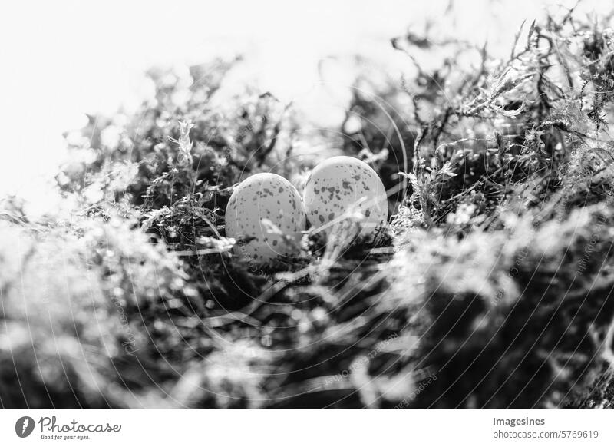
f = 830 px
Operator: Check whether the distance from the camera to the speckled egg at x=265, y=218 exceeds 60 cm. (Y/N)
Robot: N
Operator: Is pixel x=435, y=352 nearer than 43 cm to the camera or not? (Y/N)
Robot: Y
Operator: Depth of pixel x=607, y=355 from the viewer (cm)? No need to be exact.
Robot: 22 cm
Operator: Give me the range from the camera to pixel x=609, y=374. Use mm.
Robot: 218 mm
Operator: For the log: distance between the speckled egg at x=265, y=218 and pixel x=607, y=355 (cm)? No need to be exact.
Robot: 10 cm
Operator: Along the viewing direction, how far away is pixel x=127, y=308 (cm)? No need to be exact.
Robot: 21 cm
